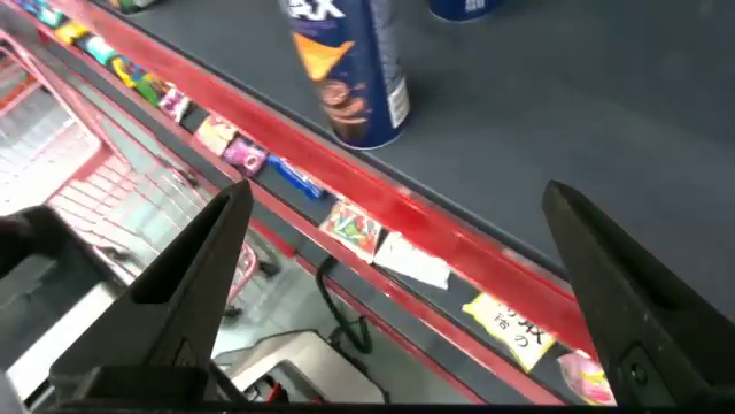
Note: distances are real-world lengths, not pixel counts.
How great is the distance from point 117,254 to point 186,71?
131.5 centimetres

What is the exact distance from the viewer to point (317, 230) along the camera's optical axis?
75.2 cm

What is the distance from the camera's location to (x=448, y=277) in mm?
654

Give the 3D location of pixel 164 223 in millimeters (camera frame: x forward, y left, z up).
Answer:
(1400, 759, -51)

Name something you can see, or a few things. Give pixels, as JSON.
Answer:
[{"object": "red wire cart", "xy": [79, 197]}]

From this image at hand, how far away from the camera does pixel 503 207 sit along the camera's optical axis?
25.1 centimetres

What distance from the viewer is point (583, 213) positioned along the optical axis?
0.105 meters

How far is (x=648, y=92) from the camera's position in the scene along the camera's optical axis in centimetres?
27.4

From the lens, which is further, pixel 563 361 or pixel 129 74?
pixel 129 74

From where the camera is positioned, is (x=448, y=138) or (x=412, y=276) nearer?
(x=448, y=138)

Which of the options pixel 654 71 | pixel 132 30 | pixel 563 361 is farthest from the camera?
pixel 563 361

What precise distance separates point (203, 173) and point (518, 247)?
4.353 feet

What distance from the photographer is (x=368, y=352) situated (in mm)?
1085

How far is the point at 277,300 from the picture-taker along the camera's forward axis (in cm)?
123.4

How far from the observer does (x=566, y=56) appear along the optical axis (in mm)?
302

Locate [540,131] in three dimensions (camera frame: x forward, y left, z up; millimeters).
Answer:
(275, -124, 57)

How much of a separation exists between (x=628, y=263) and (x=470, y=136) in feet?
0.674

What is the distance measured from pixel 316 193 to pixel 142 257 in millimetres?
979
